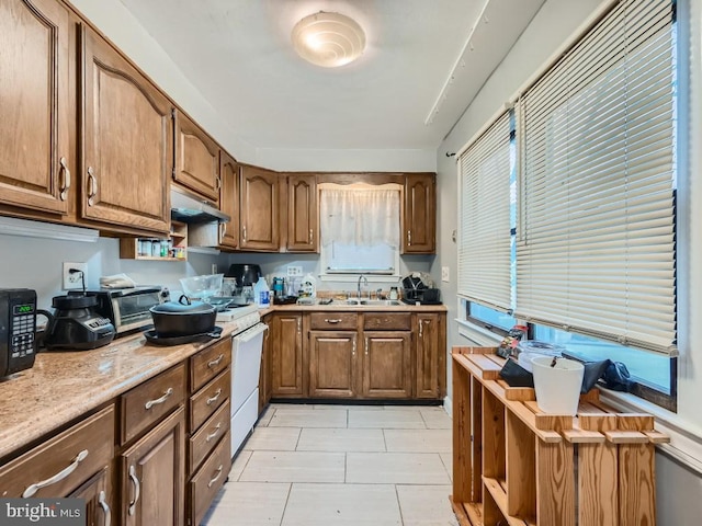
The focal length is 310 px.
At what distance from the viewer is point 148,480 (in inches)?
42.8

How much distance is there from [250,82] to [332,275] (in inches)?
77.3

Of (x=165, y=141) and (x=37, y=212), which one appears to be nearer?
(x=37, y=212)

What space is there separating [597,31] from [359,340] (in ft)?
8.02

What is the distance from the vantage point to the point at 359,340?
283cm

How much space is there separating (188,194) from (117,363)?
121 centimetres

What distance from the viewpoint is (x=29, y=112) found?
982 mm

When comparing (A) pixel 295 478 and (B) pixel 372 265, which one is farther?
(B) pixel 372 265

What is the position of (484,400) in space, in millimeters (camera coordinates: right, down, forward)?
(571, 590, 1329)

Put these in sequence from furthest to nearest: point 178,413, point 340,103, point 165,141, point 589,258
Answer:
1. point 340,103
2. point 165,141
3. point 178,413
4. point 589,258

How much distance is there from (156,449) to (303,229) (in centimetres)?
231

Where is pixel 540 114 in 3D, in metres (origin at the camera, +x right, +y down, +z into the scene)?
(0.84, -0.66, 1.38)

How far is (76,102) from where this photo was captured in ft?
3.80

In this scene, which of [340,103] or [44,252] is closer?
[44,252]

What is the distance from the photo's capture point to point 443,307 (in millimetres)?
2824

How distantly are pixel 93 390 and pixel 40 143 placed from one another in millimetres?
826

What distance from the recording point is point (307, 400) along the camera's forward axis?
2.88 meters

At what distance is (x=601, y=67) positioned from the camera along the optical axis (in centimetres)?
104

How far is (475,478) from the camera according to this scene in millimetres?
1504

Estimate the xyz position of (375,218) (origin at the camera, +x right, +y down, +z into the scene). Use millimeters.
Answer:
(264, -475, 3314)

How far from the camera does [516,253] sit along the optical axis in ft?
5.15

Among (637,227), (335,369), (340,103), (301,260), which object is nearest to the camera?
(637,227)

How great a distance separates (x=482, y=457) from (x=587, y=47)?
169cm
